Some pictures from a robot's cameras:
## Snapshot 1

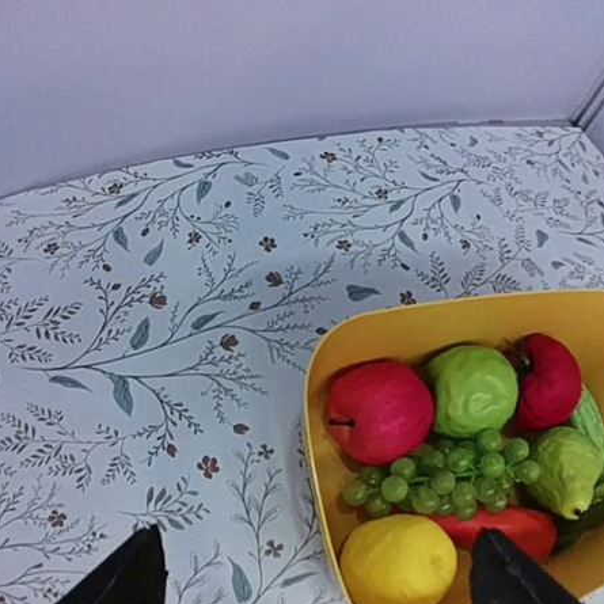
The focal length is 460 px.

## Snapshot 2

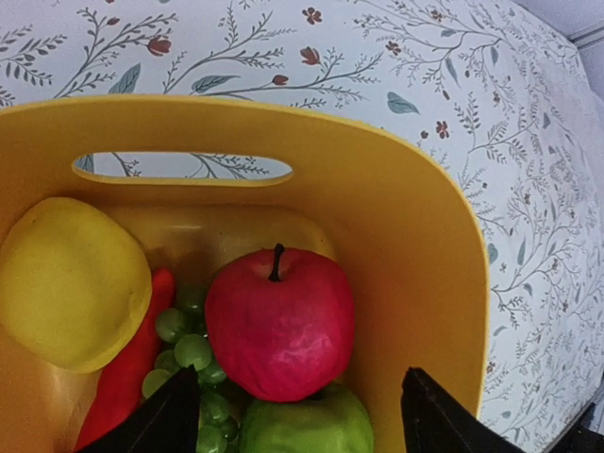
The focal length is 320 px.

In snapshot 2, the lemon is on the left.
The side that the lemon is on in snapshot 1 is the right.
